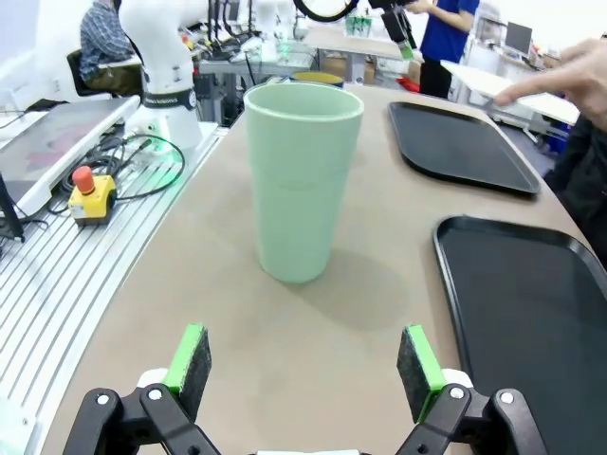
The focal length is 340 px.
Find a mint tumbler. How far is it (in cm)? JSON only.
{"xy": [302, 181], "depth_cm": 23.8}
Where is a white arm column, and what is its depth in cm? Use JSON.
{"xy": [159, 48], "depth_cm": 60.0}
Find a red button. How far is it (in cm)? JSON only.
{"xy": [90, 201], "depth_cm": 52.7}
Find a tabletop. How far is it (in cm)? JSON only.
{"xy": [238, 323], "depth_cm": 27.9}
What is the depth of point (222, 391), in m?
0.230
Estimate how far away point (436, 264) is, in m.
0.347
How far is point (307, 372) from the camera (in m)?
0.249
